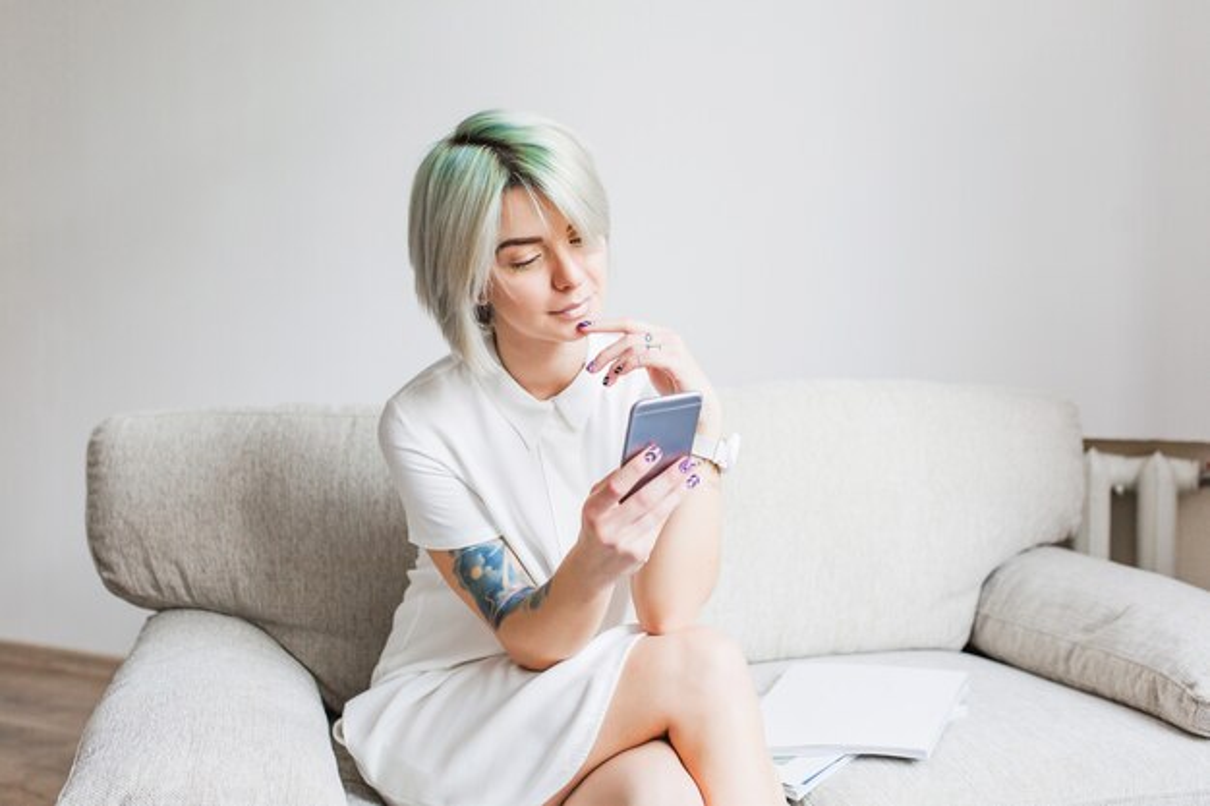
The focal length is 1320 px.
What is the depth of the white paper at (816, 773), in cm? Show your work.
Opposite edges: (791, 803), (850, 754)
Actual size ~ 9.7 cm
Apparent size = sqrt((850 - 791)**2 + (803 - 754)**2) = 77 px
Depth = focal length * actual size / apparent size = 1320 * 9.7 / 77 = 166.3 cm
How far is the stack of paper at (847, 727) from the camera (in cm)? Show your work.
Opposite edges: (766, 742), (966, 677)
Actual size ~ 28.9 cm
Apparent size = sqrt((966 - 766)**2 + (742 - 677)**2) = 210 px
Depth = focal length * actual size / apparent size = 1320 * 28.9 / 210 = 181.7 cm
